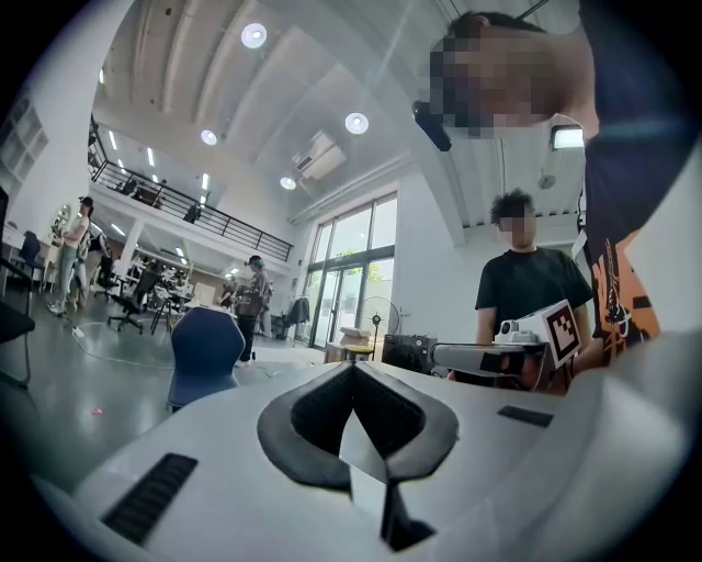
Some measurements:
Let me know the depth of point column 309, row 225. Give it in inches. 234.4 in
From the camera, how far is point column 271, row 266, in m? 5.779 m
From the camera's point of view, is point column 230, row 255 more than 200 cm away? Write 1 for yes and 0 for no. 1
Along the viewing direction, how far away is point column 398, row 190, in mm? 3785 mm
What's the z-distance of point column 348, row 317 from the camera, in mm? 4138 mm
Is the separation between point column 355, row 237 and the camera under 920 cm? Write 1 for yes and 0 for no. 1
